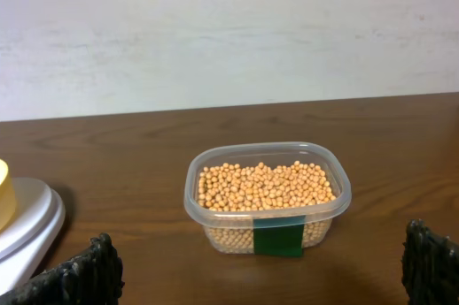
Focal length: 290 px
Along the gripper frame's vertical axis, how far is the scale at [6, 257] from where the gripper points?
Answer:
down: 12.7cm
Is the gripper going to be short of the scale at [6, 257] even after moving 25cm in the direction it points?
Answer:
no
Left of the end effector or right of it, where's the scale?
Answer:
left
